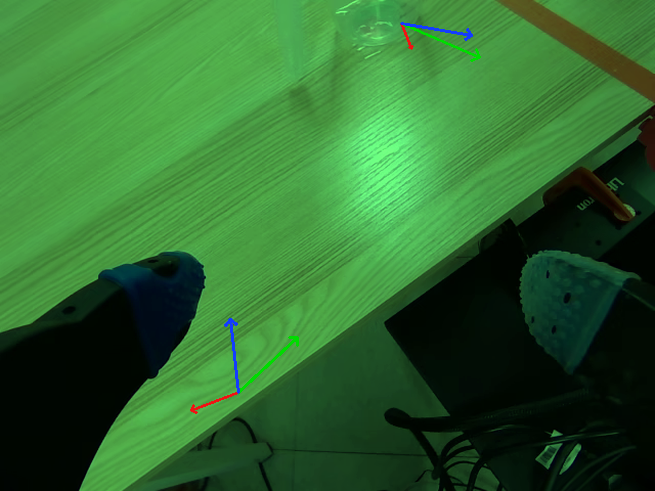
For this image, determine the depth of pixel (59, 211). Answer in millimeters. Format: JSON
{"answer_mm": 341}
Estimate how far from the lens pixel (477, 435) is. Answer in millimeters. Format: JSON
{"answer_mm": 420}
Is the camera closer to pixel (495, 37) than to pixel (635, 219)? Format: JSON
{"answer": true}
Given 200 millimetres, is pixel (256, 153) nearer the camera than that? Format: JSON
{"answer": false}
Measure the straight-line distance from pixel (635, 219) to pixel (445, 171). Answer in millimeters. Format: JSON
{"answer_mm": 312}
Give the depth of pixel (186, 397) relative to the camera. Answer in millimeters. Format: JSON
{"answer_mm": 260}
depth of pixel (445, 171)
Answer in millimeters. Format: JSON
{"answer_mm": 284}
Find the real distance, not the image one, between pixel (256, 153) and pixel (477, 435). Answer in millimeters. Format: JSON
{"answer_mm": 358}
